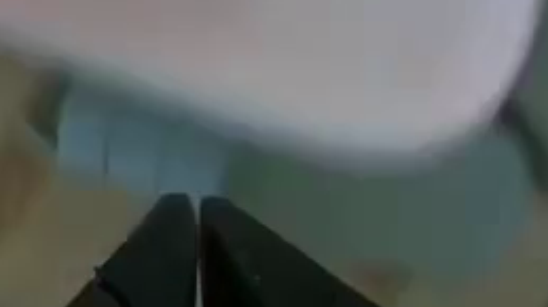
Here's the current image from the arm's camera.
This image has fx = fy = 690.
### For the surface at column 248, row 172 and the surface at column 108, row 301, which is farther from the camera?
surface at column 248, row 172

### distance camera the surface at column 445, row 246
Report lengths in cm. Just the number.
35.2

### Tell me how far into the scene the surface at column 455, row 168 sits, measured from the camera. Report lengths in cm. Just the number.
34.8

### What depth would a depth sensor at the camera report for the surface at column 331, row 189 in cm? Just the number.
33.2

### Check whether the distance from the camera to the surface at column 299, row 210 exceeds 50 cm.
No.

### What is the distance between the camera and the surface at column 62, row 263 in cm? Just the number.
32.1

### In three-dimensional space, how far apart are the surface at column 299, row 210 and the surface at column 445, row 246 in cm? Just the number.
7.5

